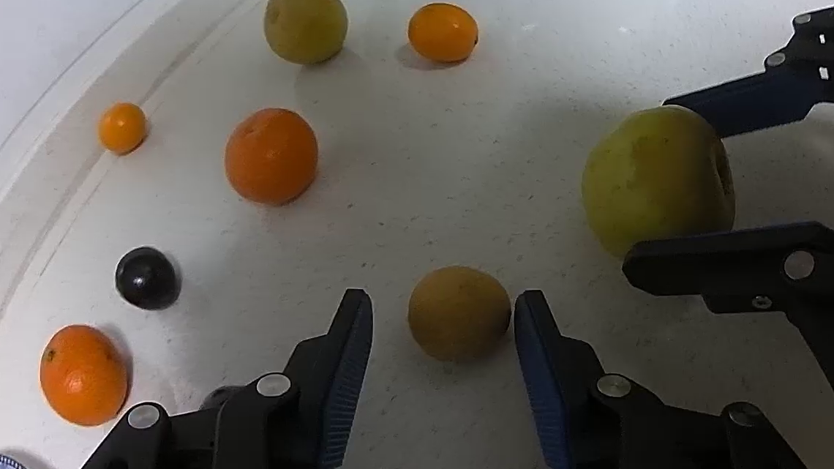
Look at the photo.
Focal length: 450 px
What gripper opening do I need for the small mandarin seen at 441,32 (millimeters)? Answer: 35
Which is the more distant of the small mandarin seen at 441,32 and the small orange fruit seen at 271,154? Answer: small mandarin
